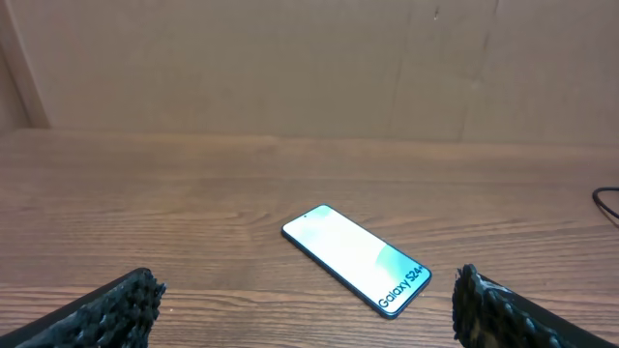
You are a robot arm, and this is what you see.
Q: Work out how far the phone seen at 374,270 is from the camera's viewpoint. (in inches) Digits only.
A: 12.4
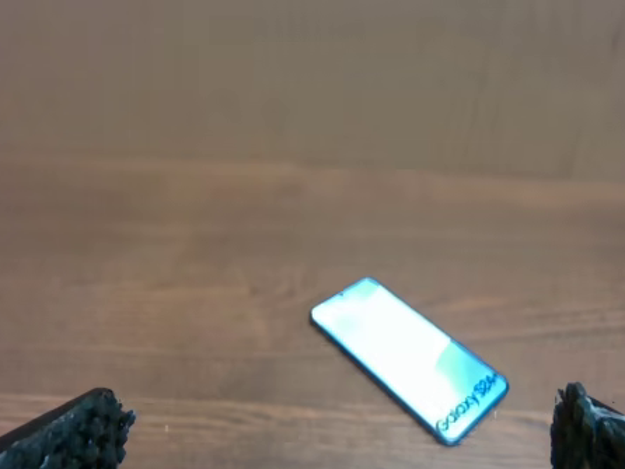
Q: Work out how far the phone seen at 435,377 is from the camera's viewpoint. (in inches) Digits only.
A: 13.5
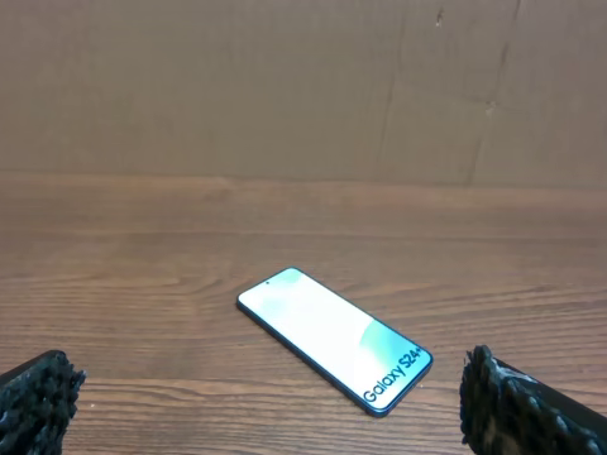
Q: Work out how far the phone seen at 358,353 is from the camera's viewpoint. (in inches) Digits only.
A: 12.4
